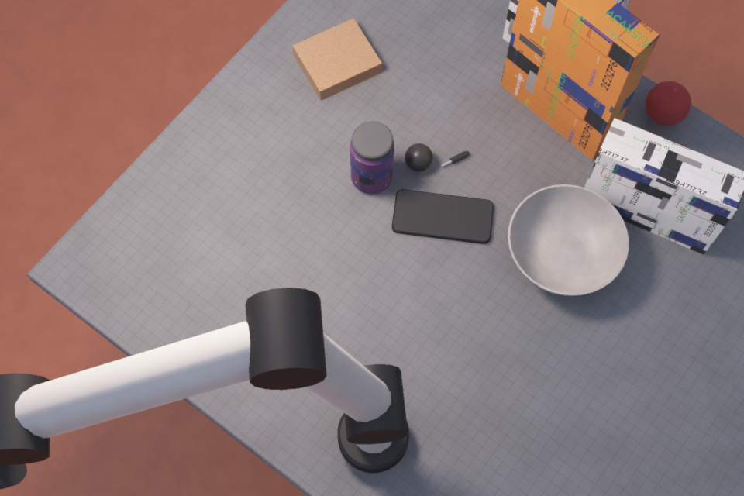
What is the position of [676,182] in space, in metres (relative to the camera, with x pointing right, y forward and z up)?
(0.413, 1.469, 0.089)

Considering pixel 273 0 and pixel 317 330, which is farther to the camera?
pixel 273 0

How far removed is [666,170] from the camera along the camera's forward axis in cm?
147.6

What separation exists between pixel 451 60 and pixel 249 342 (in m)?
0.828

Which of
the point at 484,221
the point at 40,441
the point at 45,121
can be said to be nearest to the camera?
the point at 40,441

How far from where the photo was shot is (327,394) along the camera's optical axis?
115.5 cm

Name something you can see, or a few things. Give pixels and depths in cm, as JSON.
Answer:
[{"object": "plug", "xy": [457, 158], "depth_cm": 164.9}]

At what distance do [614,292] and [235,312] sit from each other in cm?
55.1

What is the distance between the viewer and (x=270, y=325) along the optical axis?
3.379 feet

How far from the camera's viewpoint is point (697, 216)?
59.66 inches

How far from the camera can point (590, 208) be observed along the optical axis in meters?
1.595

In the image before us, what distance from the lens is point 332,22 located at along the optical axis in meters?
1.756

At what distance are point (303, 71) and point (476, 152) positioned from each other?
0.305m

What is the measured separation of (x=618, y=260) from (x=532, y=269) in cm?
12.3

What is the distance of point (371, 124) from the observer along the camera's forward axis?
1.545m

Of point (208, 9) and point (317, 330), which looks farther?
point (208, 9)

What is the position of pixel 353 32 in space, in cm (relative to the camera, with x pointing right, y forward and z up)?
(-3.0, 171.4, 34.1)

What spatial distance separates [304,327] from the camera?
1.033 m
